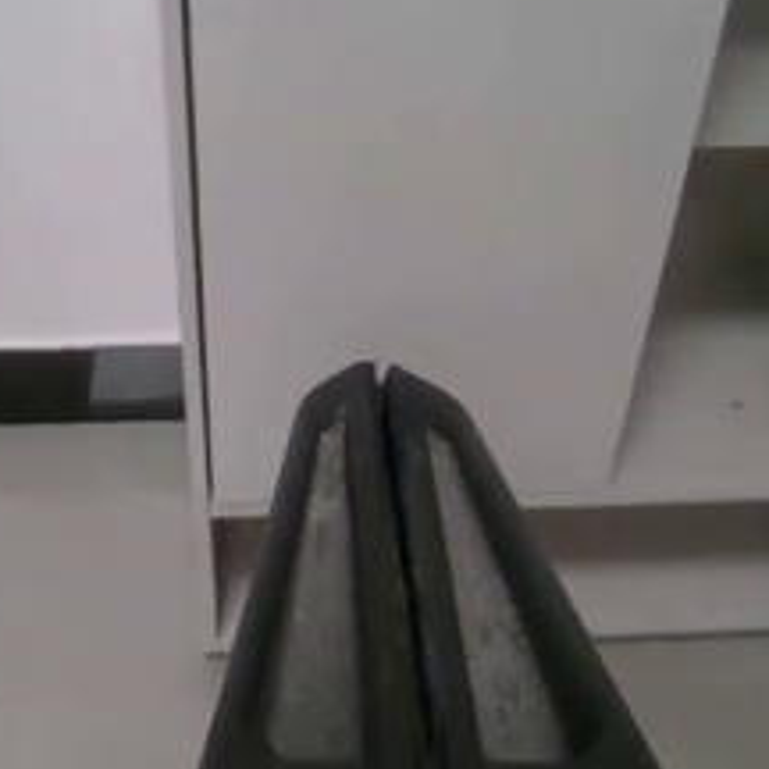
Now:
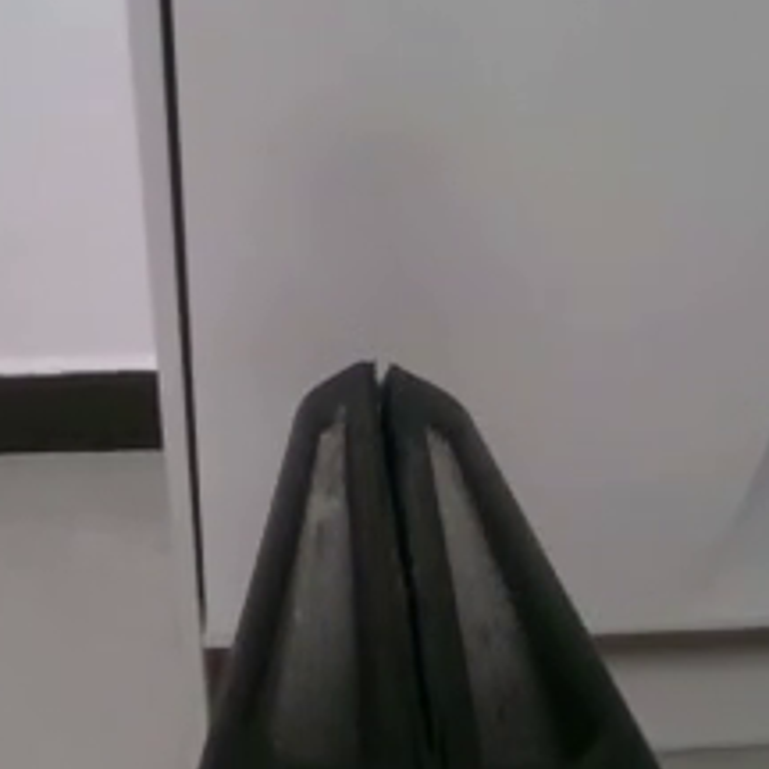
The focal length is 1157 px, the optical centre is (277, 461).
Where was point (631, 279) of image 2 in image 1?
[520, 184]
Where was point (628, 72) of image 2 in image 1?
[502, 24]
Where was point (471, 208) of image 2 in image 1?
[401, 126]
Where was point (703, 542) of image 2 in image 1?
[600, 417]
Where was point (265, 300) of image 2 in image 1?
[258, 200]
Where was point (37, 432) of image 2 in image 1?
[67, 399]
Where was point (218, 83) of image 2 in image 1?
[225, 32]
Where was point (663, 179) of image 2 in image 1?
[535, 104]
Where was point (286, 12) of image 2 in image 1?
out of view
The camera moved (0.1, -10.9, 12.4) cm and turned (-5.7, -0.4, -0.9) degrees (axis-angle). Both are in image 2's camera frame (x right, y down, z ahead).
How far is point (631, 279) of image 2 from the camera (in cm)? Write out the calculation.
In image 1: (520, 184)
Lens distortion: small
With the camera's turn undone = (520, 184) rotated by (5.7, 0.4, 0.9) degrees = (541, 62)
Parallax in y = 62 − 279 = -217 px
Pixels from centre = 62 − 461 = -399 px
Depth = (focal length × move down − pixels from centre × move ahead) / parallax = (1157 × (-10.9) − (-399) × 12.4) / (-217) = (-12611.3 − (-4947.6)) / (-217) = -7663.7 / (-217) = 35.3 cm
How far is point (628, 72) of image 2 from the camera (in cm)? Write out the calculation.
In image 1: (502, 24)
Lens distortion: small
With the camera's turn undone = (502, 24) rotated by (5.7, 0.4, 0.9) degrees = (529, -110)
Parallax in y = -110 − 72 = -182 px
Pixels from centre = -110 − 461 = -571 px
Depth = (focal length × move down − pixels from centre × move ahead) / parallax = (1157 × (-10.9) − (-571) × 12.4) / (-182) = (-12611.3 − (-7080.4)) / (-182) = -5530.9 / (-182) = 30.4 cm
